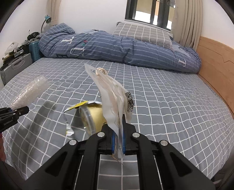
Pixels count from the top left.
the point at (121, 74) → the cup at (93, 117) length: 42.4 cm
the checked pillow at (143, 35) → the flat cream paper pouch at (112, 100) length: 90.1 cm
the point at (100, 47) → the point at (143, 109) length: 57.2 cm
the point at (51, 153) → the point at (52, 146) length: 2.1 cm
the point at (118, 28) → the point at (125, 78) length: 68.2 cm
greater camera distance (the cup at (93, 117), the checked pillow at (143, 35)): the checked pillow
